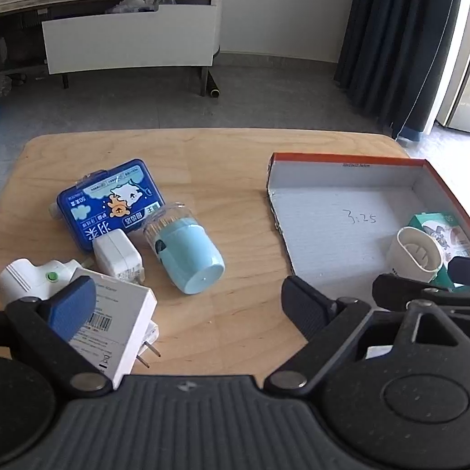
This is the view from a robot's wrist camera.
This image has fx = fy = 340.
I'm curious how long the blue cartoon case is. A rough figure will do. ~9 cm
What's the camera depth reading for the blue cartoon case? A rough figure will do. ~29 cm
Is the blue cartoon case small enough across to fit a 4 cm opening? no
